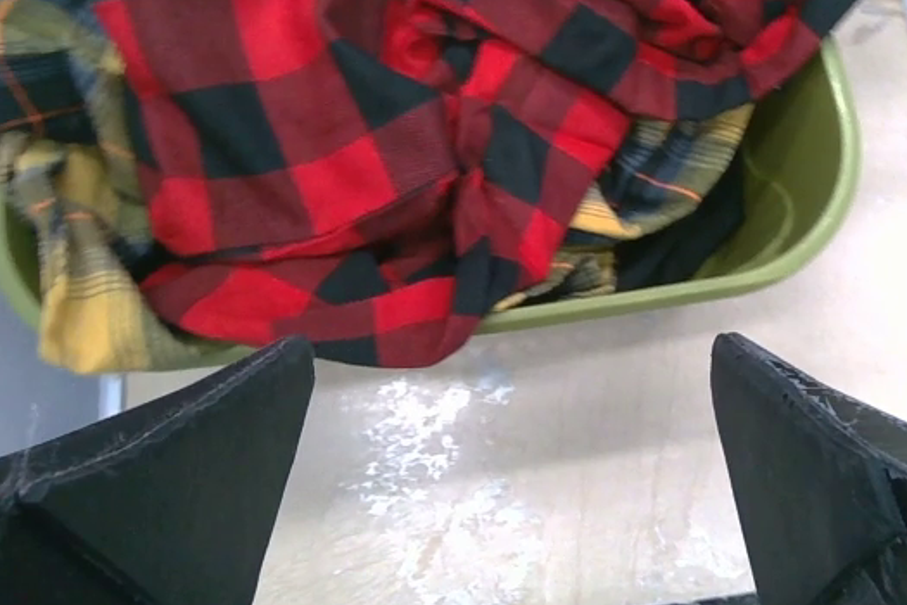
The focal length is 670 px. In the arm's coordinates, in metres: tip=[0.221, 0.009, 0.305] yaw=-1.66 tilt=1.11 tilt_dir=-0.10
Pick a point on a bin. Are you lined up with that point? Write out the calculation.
Bin: pixel (802, 156)
Where the gripper would land if it went straight down: (515, 400)
Gap right in the picture ≈ 0.143 m
Gap up in the picture ≈ 0.114 m
Picture right, in the arm's axes = (cos(yaw), sin(yaw)) = (cos(-1.66), sin(-1.66)) = (-0.089, -0.996)
Picture up, in the arm's axes = (-sin(yaw), cos(yaw)) = (0.996, -0.089)
Move = gap right × picture right + gap up × picture up = 0.143 × (-0.089, -0.996) + 0.114 × (0.996, -0.089) = (0.101, -0.153) m
Target = tip + move = (0.221, 0.009) + (0.101, -0.153) = (0.322, -0.144) m
Length of the move = √(0.101² + (-0.153)²) = 0.183 m
Lined up (within 0.02 m)? 0.183 ≥ 0.02, so no
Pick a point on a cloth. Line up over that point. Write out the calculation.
Cloth: pixel (61, 159)
Where the gripper would land if it went straight down: (515, 400)
Gap right in the picture ≈ -0.188 m
Gap up in the picture ≈ 0.088 m
Picture right, in the arm's axes = (cos(yaw), sin(yaw)) = (cos(-1.66), sin(-1.66)) = (-0.089, -0.996)
Picture up, in the arm's axes = (-sin(yaw), cos(yaw)) = (0.996, -0.089)
Move = gap right × picture right + gap up × picture up = -0.188 × (-0.089, -0.996) + 0.088 × (0.996, -0.089) = (0.104, 0.179) m
Target = tip + move = (0.221, 0.009) + (0.104, 0.179) = (0.325, 0.188) m
Length of the move = √(0.104² + 0.179²) = 0.207 m
Lined up before moving (within 0.02 m)? 0.207 ≥ 0.02, so no
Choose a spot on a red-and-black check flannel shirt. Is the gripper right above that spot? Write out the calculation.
Red-and-black check flannel shirt: pixel (387, 75)
Where the gripper would land if it went straight down: (515, 400)
Gap right in the picture ≈ -0.053 m
Gap up in the picture ≈ 0.122 m
Picture right, in the arm's axes = (cos(yaw), sin(yaw)) = (cos(-1.66), sin(-1.66)) = (-0.089, -0.996)
Picture up, in the arm's axes = (-sin(yaw), cos(yaw)) = (0.996, -0.089)
Move = gap right × picture right + gap up × picture up = -0.053 × (-0.089, -0.996) + 0.122 × (0.996, -0.089) = (0.126, 0.042) m
Target = tip + move = (0.221, 0.009) + (0.126, 0.042) = (0.347, 0.051) m
Length of the move = √(0.126² + 0.042²) = 0.133 m
Lined up (within 0.02 m)? 0.133 ≥ 0.02, so no
